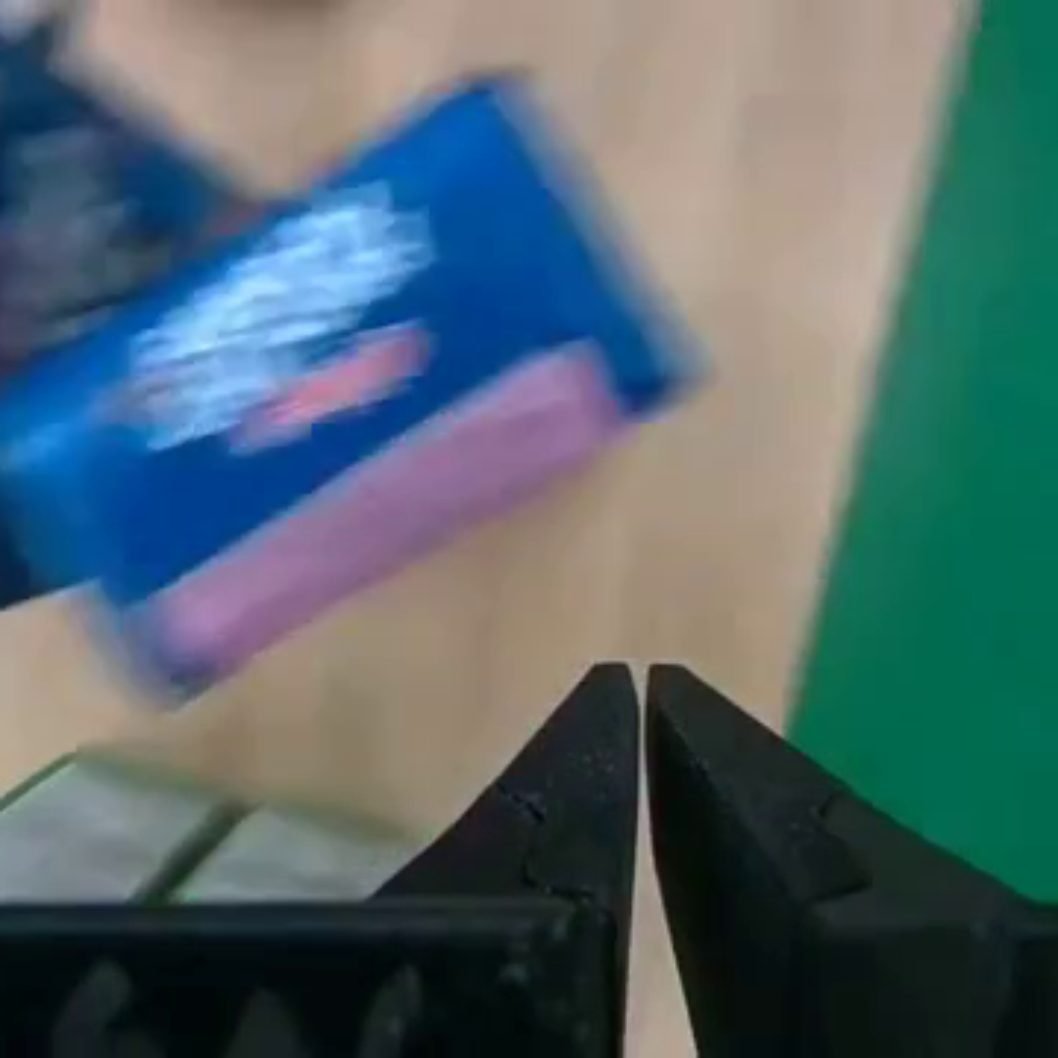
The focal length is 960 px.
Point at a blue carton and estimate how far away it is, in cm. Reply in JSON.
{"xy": [407, 354], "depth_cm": 10.1}
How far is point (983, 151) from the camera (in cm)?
25.5
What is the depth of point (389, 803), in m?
0.234
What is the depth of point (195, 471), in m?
0.100
